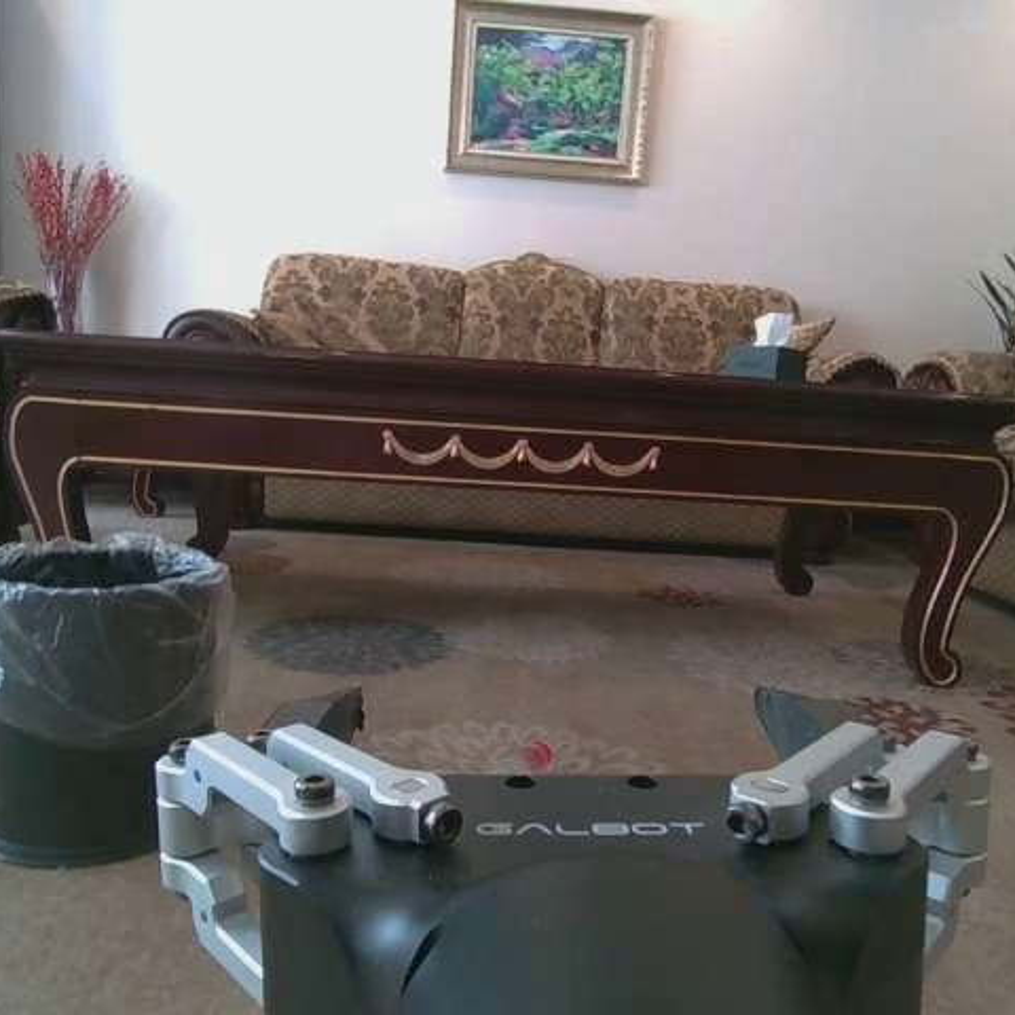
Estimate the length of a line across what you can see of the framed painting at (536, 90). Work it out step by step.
Physical span ≈ 77.1 cm
Edges: (453, 84), (647, 99)
Apparent span = √((647 − 453)² + (99 − 84)²) = 195 px
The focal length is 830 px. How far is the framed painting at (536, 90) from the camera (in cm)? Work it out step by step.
Depth = focal length × physical span / apparent span = 830 × 77.1 / 195 = 328.2 cm
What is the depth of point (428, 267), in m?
3.134
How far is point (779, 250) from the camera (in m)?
3.370
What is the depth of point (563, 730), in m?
1.140
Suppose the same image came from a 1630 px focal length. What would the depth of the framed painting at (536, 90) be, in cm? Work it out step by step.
Depth = focal length × physical span / apparent span = 1630 × 77.1 / 195 = 644.5 cm
